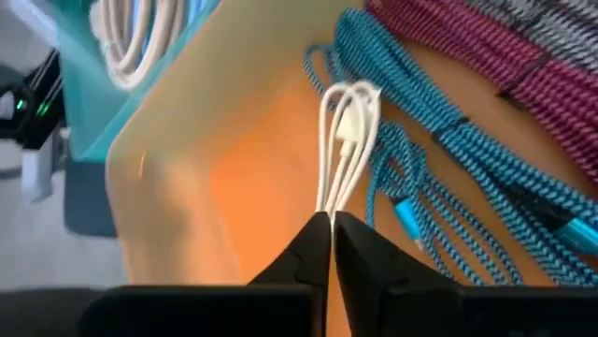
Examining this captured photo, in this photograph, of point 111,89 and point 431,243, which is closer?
point 431,243

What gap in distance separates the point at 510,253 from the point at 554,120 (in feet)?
0.161

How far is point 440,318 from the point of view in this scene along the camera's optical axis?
0.039 metres

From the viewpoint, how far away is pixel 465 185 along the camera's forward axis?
0.390ft

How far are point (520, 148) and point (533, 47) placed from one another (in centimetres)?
3.6

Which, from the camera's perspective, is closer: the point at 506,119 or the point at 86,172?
the point at 506,119

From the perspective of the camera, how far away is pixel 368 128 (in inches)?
5.01

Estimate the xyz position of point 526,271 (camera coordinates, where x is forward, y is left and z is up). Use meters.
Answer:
(0.106, -0.081, -0.036)

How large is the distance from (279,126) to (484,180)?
4.16 inches

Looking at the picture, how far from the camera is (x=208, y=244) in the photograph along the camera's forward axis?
0.199m

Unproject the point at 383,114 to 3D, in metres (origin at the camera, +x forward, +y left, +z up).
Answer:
(0.139, -0.039, 0.026)

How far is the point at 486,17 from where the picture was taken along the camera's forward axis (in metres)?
0.115

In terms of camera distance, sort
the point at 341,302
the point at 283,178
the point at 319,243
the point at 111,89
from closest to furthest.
the point at 319,243, the point at 341,302, the point at 283,178, the point at 111,89

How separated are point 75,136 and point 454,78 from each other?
0.241 meters

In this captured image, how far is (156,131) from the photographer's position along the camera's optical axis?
7.85 inches

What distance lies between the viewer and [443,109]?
121 mm

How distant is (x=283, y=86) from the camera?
6.85 inches

